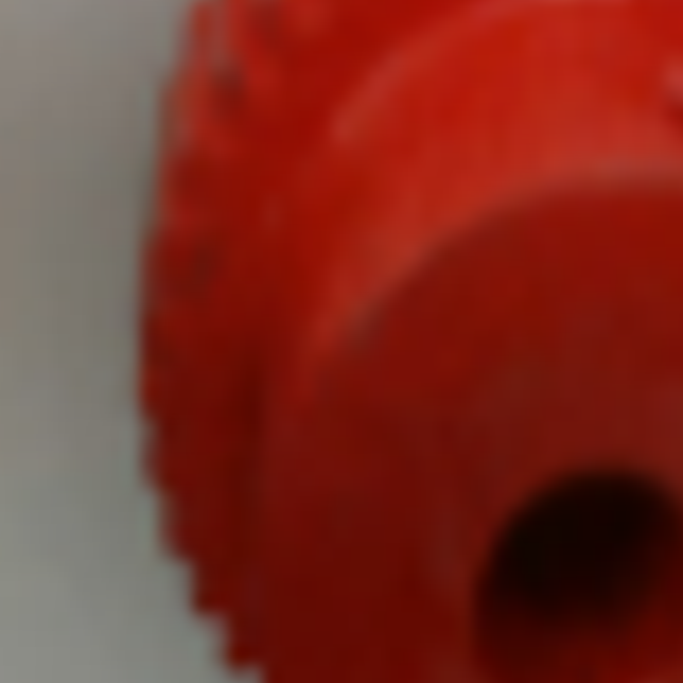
Measured in 3D, the distance from pixel (61, 201) to pixel (166, 621) is 9 centimetres.
The range from the camera to pixel (78, 78) is 25 centimetres.
Of the two, pixel (166, 621) and pixel (166, 26), the one nearest the camera is pixel (166, 26).
The Euclidean distance from pixel (131, 499) to pixel (166, 26) measures 10 centimetres.
The distance of pixel (78, 78) from pixel (26, 376) is about 6 centimetres.
